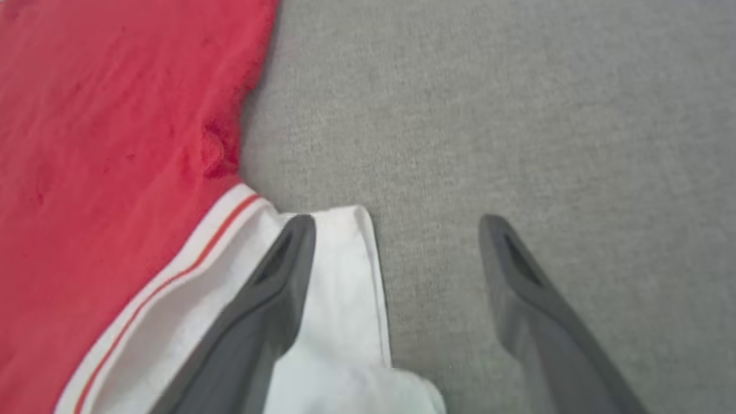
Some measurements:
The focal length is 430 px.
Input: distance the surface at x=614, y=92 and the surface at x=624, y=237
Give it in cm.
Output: 6.5
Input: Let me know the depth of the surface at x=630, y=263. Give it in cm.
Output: 14.3
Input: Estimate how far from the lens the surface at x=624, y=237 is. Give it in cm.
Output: 14.7
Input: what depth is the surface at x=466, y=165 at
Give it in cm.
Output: 17.6
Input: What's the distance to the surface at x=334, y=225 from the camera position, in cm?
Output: 17.6
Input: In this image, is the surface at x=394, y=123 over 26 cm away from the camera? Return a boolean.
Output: False
